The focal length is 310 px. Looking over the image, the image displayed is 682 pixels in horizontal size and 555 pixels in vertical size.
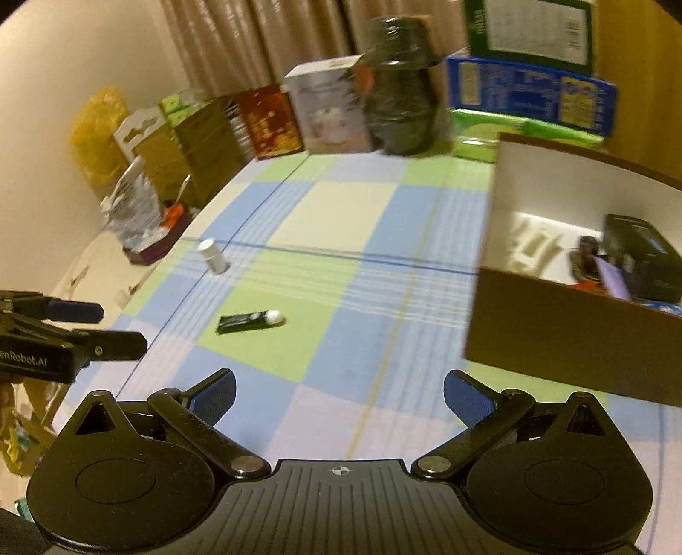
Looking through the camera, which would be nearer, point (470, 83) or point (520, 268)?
point (520, 268)

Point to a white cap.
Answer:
(274, 318)

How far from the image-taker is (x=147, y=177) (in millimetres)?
999

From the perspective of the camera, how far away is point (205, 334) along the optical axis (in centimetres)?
35.4

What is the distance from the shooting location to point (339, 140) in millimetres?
561

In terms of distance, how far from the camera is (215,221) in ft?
1.712

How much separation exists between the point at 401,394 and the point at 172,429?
22.3cm

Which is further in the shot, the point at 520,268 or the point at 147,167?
the point at 147,167

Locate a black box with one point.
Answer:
(644, 256)

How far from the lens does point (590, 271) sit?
26.8cm

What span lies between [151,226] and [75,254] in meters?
0.704

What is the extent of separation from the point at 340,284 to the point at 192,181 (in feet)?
3.379

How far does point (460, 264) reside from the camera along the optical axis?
34.7 cm

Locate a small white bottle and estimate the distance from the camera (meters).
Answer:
(213,255), 0.408 meters

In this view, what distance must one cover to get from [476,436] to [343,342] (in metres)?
0.247

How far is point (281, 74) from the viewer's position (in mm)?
1320

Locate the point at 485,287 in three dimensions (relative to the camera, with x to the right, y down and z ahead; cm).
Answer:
(9.7, -0.6, 19.6)

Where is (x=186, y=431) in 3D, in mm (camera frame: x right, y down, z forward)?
(-38, 33, 67)

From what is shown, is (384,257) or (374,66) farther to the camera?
(374,66)

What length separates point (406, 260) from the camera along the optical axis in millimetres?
369
